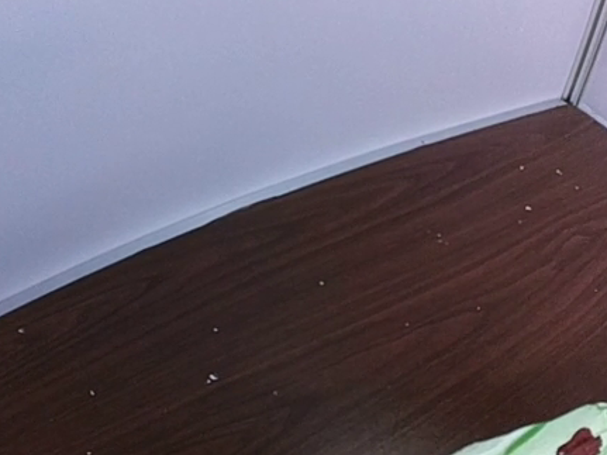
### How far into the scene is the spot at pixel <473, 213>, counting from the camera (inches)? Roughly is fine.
21 inches

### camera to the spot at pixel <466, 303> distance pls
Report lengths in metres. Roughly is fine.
0.43 metres

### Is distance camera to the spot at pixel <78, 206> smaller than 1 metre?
yes

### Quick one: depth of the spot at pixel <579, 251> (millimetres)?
483 millimetres

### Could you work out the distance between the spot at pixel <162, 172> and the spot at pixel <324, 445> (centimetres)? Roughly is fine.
31 centimetres

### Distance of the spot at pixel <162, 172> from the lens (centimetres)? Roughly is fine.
48 centimetres

